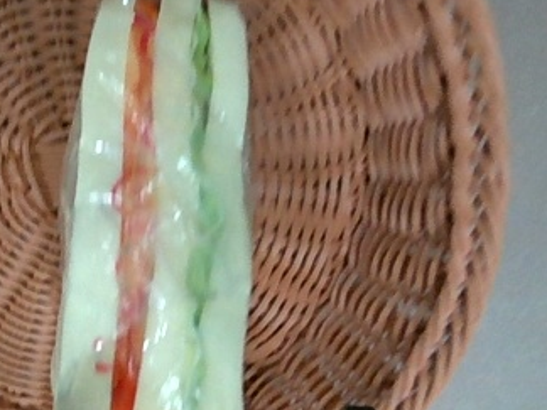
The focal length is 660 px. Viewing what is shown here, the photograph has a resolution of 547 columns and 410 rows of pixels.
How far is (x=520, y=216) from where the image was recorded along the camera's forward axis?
0.269 m

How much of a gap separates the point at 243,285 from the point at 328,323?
89mm

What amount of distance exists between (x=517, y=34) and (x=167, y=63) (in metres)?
0.135

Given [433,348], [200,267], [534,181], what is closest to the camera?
[200,267]

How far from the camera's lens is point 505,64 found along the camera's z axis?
0.255 metres

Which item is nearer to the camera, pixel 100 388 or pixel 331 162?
pixel 100 388

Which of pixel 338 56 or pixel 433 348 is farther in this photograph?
pixel 338 56

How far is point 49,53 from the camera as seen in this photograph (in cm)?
23.5

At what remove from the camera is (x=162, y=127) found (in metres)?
0.188

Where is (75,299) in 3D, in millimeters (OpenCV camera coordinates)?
(-50, 24, 160)

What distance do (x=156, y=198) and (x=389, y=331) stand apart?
0.337 ft

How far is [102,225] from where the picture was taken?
0.170 meters

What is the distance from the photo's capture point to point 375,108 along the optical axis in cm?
23.9

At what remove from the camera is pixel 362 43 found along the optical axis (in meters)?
0.230

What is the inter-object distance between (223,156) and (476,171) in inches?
3.10

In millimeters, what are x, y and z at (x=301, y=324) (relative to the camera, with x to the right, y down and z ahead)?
(10, 48, 264)

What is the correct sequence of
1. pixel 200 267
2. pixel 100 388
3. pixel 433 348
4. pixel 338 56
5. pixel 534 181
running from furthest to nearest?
pixel 534 181
pixel 338 56
pixel 433 348
pixel 200 267
pixel 100 388

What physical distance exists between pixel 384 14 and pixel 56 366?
146mm

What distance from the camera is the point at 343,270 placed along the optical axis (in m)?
0.259

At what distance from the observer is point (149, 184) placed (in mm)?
179

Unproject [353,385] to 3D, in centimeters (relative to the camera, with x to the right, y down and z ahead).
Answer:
(2.8, 6.4, 23.7)

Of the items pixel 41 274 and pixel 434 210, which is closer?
pixel 434 210

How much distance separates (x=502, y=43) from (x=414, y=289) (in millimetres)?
100
